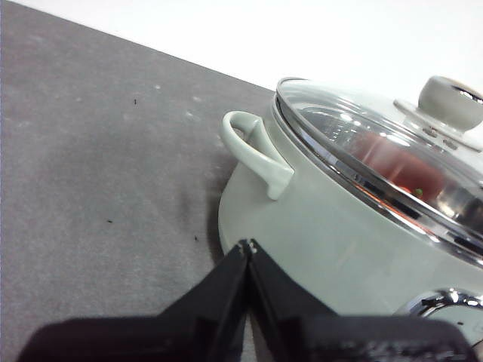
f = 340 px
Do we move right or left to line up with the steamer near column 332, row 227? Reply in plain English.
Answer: Right, no doubt.
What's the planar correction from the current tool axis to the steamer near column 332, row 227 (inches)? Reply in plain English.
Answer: The gripper should go 1.9 inches right and 0.8 inches down.
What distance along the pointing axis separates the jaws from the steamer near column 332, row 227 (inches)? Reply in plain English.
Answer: 2.3 inches from the fingertips.
